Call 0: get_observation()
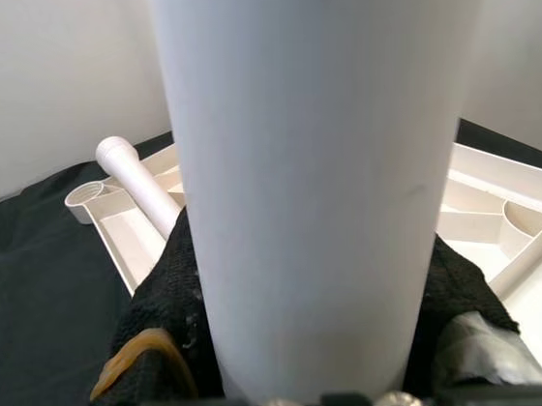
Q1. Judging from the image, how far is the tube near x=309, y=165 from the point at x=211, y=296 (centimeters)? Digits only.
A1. 2.8

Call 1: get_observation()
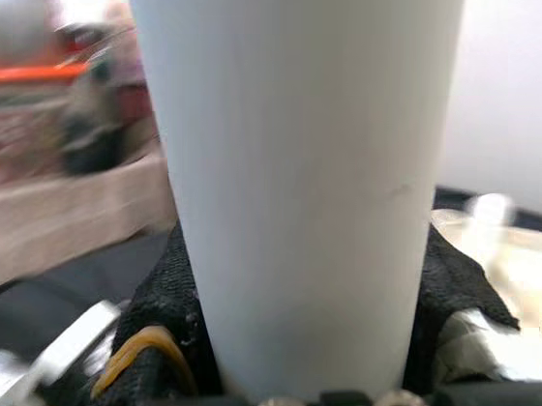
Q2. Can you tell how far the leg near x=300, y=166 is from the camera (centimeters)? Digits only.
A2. 5.0

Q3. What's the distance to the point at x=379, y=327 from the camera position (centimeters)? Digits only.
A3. 6.8

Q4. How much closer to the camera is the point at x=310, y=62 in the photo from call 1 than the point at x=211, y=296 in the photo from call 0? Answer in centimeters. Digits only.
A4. 2.0

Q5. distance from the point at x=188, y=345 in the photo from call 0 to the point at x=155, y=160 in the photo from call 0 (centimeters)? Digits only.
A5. 48.6

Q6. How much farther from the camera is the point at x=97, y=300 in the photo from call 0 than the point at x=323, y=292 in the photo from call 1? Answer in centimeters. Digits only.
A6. 32.5

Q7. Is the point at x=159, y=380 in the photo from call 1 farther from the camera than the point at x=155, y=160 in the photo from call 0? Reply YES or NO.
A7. NO

